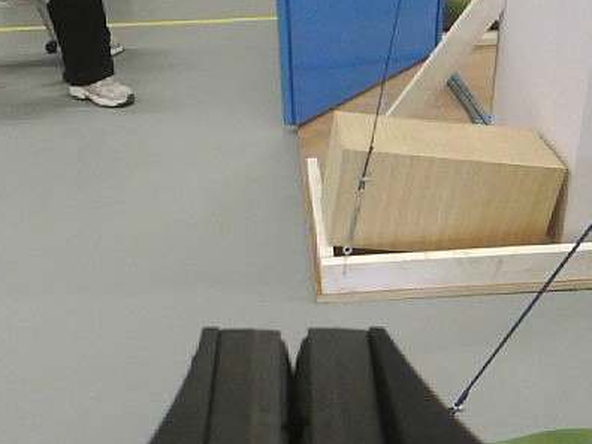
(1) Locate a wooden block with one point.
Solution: (443, 189)
